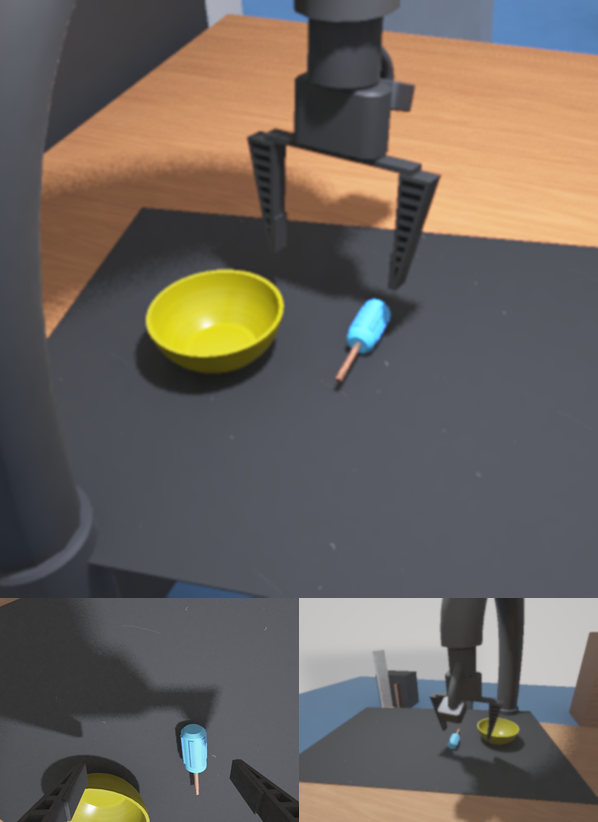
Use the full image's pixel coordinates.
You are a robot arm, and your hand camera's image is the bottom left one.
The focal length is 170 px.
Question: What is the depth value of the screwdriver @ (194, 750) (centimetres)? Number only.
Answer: 15.4

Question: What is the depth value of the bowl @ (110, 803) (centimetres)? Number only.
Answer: 21.4

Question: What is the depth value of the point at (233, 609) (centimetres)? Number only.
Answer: 12.4

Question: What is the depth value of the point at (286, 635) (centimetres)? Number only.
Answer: 13.3

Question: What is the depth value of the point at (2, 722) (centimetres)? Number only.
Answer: 16.1

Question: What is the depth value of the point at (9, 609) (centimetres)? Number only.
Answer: 11.9

